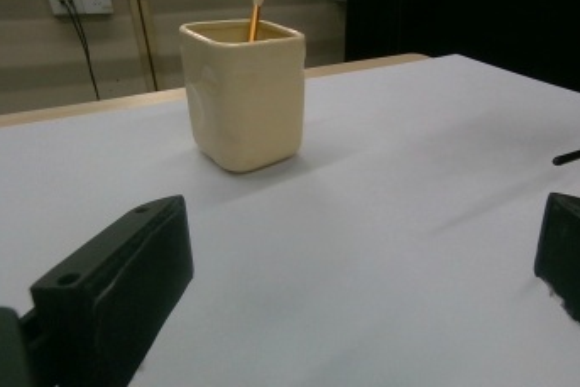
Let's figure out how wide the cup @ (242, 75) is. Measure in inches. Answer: 3.9 in
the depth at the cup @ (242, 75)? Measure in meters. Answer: 0.267 m
